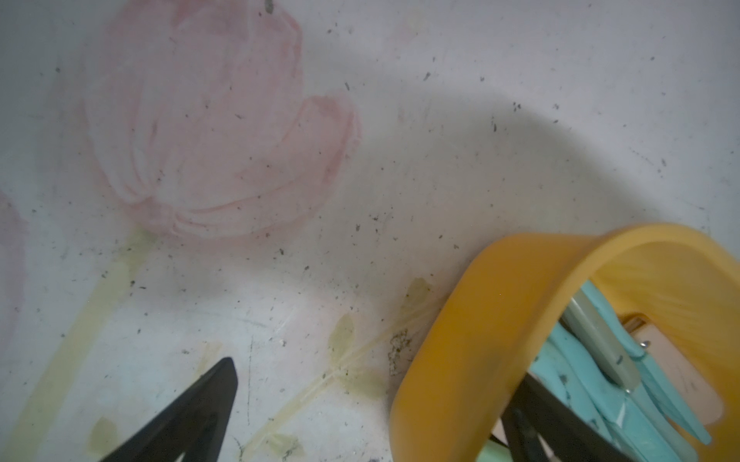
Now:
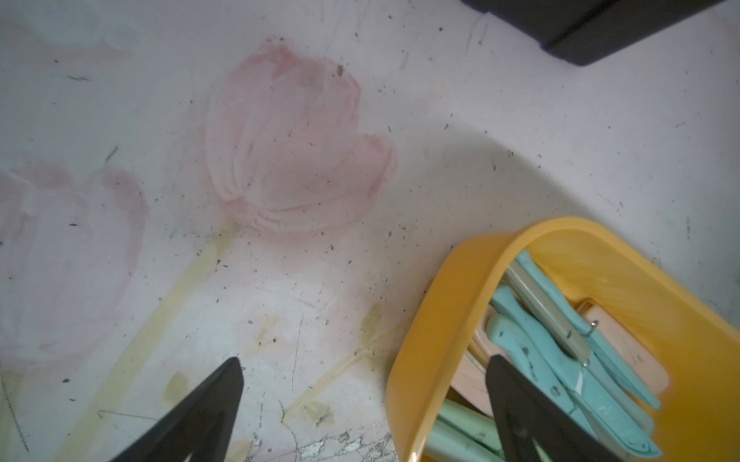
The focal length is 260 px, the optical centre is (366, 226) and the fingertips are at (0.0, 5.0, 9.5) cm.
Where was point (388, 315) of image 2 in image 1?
[361, 327]
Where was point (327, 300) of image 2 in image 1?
[282, 316]
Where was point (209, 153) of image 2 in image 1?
[97, 142]
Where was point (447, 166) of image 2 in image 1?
[431, 132]
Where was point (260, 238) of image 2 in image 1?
[184, 249]
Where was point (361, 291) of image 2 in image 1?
[325, 302]
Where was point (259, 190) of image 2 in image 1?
[174, 185]
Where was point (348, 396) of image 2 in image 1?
[319, 425]
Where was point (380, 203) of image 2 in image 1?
[341, 188]
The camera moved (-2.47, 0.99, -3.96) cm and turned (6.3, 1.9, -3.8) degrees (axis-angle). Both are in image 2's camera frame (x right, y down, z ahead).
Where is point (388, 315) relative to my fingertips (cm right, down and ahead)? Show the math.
Match in image 1: (361, 327)
Lens distortion: small
With the camera's turn undone = (361, 327) rotated by (-6.3, -1.9, 3.8) degrees = (344, 361)
Parallax in y = 361 - 315 = 46 px
Pixels from centre = 361 - 226 = 135 px
Depth = (focal length * move down - pixels from centre * move ahead) / parallax = (260 * 0.99 - 135 * (-3.96)) / 46 = (257.4 - (-534.6)) / 46 = 792 / 46 = 17.2 cm
Right of the camera ≈ 1.4 cm
Down from the camera ≈ 5.5 cm
From the fingertips = (right, down, depth) - fingertips = (1.4, 5.5, 17.2) - (0.0, 5.0, 9.5) = (1.4, 0.5, 7.7) cm
Between the fingers? no
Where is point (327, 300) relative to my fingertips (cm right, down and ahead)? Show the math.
Match in image 1: (282, 316)
Lens distortion: small
With the camera's turn undone = (282, 316) rotated by (-6.3, -1.9, 3.8) degrees = (261, 344)
Parallax in x = 261 - 327 = -66 px
Pixels from centre = 261 - 366 = -105 px
Depth = (focal length * move right - pixels from centre * move ahead) / parallax = (260 * (-2.47) - (-105) * (-3.96)) / (-66) = (-642.2 - 415.8) / (-66) = -1058 / (-66) = 16.0 cm
Right of the camera ≈ -2.4 cm
Down from the camera ≈ 4.3 cm
From the fingertips = (right, down, depth) - fingertips = (-2.4, 4.3, 16.0) - (0.0, 5.0, 9.5) = (-2.4, -0.7, 6.5) cm
Between the fingers? no
